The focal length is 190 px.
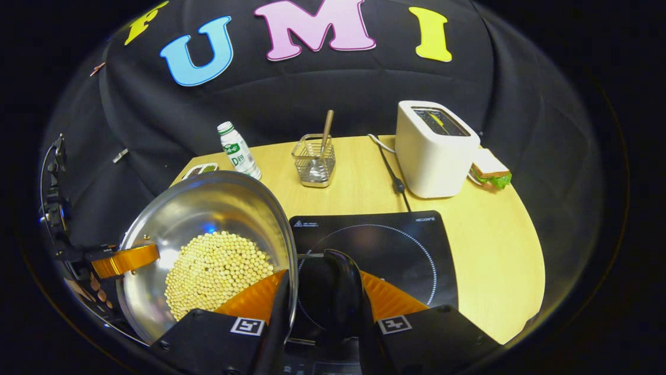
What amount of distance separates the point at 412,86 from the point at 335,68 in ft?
1.04

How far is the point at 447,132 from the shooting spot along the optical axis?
0.34 meters

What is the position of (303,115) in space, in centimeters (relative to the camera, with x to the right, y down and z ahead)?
(-11.4, -33.3, 71.7)

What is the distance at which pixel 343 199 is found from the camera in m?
0.44

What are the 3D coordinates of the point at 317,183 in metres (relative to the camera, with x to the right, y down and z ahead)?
(-0.038, -0.010, 0.465)

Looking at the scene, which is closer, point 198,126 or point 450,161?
point 450,161

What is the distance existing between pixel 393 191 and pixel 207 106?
31.66 inches

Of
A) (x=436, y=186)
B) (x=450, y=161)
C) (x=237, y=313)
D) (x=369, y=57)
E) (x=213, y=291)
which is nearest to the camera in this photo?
(x=237, y=313)

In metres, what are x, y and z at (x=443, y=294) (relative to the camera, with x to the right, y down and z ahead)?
(0.168, 0.176, 0.200)

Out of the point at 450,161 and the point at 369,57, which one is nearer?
the point at 450,161

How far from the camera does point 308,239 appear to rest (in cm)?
31.5

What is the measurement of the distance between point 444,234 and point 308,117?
67.6cm

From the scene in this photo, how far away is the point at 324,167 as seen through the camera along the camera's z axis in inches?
17.30

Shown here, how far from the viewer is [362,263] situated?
0.27m

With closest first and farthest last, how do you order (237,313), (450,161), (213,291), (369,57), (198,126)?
(237,313)
(213,291)
(450,161)
(369,57)
(198,126)

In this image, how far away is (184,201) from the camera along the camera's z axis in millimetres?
216

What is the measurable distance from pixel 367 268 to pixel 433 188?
235 mm

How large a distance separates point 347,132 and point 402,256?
2.118 ft

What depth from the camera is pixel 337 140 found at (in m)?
0.64

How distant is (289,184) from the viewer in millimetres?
509

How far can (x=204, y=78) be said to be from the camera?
0.50 metres

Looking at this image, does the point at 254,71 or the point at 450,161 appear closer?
the point at 450,161

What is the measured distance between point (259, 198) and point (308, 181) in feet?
0.91
